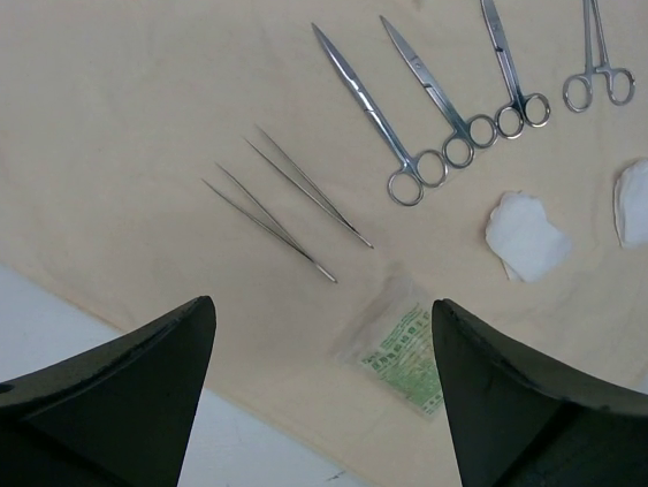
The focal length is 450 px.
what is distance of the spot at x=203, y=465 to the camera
37.0 cm
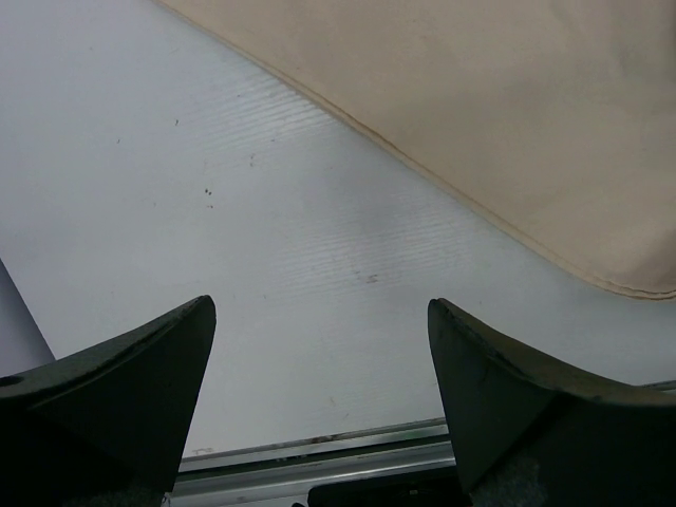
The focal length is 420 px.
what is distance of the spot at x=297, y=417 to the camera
36.0 cm
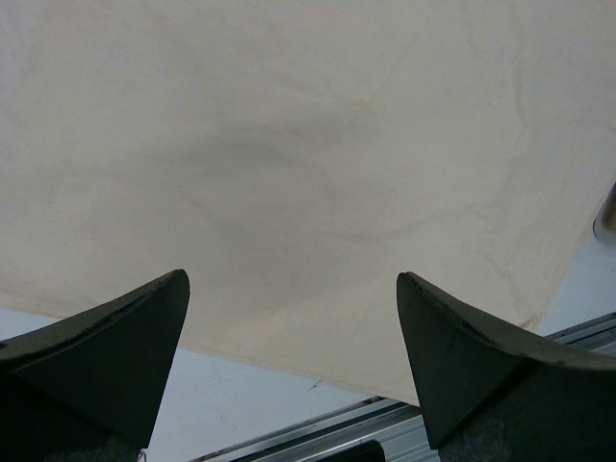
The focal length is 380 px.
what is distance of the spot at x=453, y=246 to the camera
35.9 cm
